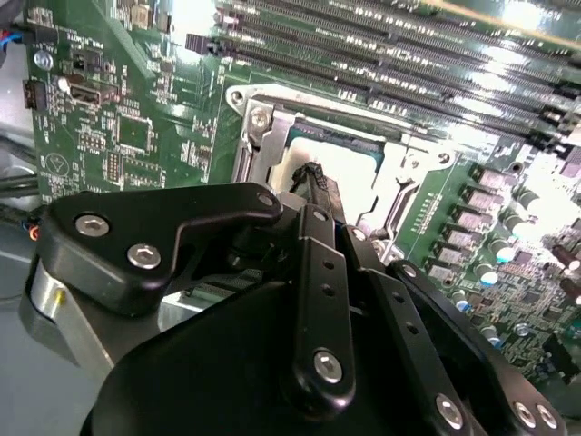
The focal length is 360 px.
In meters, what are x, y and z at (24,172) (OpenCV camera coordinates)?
(-0.152, -0.025, 0.204)

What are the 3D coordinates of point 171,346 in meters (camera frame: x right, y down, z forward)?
(-0.021, 0.023, 0.063)

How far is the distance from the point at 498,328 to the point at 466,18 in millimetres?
160

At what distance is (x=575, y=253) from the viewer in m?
0.172

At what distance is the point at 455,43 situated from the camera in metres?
0.136

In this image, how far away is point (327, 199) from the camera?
144 millimetres

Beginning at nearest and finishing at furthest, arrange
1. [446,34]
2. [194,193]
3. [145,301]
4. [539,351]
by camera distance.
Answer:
[145,301] < [194,193] < [446,34] < [539,351]

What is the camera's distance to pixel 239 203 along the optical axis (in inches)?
4.22

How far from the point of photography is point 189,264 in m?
0.098

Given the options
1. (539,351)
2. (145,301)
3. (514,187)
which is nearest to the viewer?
(145,301)

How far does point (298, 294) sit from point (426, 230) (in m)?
0.116

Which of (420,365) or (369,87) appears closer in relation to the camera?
(420,365)

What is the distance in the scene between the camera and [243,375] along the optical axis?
2.54 inches

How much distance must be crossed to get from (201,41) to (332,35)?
5.0 cm

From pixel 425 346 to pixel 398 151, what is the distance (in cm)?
9.4

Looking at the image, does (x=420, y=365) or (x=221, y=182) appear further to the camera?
(x=221, y=182)

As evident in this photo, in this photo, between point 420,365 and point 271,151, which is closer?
point 420,365

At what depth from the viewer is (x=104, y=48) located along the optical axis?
0.155 metres

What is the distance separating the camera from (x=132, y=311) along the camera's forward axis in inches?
2.81

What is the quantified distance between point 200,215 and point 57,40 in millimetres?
125

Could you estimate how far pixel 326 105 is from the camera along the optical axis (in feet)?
0.501

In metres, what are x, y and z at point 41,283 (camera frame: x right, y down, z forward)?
(-0.052, 0.014, 0.074)
